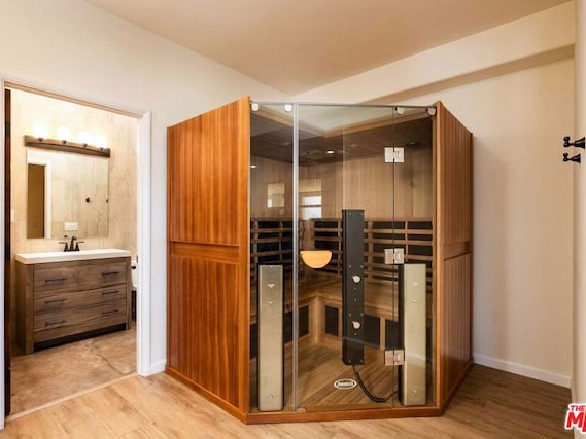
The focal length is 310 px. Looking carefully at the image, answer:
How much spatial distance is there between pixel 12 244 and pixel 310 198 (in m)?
3.31

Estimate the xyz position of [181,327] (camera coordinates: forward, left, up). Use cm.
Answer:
(251, 90, -87)

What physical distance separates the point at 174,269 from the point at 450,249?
7.21ft

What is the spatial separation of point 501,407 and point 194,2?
3567 millimetres

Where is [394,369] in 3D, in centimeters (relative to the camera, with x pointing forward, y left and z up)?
(224, -72, -107)

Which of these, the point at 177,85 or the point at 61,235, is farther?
the point at 61,235

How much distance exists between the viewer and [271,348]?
2128 mm

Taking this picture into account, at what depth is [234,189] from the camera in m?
2.10

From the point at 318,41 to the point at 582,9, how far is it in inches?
70.0

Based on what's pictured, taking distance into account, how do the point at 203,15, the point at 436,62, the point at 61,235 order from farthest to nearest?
the point at 61,235 → the point at 436,62 → the point at 203,15

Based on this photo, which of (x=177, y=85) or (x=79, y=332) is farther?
(x=79, y=332)

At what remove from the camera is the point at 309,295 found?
231 cm

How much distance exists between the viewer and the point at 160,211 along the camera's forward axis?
2671 millimetres

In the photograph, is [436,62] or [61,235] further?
[61,235]

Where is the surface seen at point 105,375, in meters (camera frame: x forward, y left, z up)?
(2.58, 1.57, -1.31)

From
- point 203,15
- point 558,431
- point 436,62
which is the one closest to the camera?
point 558,431

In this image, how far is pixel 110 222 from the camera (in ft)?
13.2

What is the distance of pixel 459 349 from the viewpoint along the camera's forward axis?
253cm

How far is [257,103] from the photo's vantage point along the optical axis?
2.08 metres

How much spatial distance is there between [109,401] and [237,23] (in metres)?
3.01

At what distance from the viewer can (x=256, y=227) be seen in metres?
2.13

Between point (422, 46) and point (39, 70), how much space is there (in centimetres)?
300

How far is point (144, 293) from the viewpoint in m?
2.55
